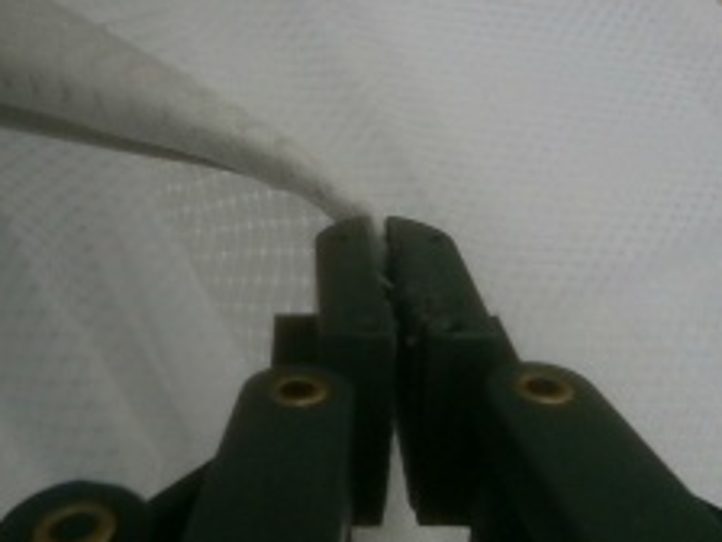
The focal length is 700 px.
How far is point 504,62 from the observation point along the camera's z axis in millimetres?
294

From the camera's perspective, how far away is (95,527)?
2.24 inches

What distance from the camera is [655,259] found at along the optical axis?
274 mm

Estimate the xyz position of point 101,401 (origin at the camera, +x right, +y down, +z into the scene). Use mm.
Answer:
(-75, 38, 201)

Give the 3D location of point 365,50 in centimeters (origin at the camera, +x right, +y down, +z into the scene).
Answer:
(0.2, -8.9, 27.9)

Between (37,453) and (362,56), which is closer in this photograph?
(37,453)

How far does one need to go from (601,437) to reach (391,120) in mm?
216

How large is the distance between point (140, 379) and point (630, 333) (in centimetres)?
17.0

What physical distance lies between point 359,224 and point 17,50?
64mm

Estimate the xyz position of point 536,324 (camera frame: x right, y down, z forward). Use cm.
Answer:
(6.1, 1.8, 25.0)

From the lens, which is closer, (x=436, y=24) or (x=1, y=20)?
(x=1, y=20)

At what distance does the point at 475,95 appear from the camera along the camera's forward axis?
28.4 cm

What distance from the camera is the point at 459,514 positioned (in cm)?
8.0

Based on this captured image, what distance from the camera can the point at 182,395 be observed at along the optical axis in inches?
8.20

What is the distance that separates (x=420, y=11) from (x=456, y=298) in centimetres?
23.8

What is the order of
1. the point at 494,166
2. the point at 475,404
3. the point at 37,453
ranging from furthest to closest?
the point at 494,166, the point at 37,453, the point at 475,404

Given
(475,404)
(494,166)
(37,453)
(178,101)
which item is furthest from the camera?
(494,166)

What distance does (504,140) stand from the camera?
278 mm

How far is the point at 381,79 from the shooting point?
27.5 cm

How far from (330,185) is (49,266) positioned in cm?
12.7

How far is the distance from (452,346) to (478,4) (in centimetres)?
26.1

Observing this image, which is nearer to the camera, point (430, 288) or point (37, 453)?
point (430, 288)

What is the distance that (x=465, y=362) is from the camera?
0.08 meters
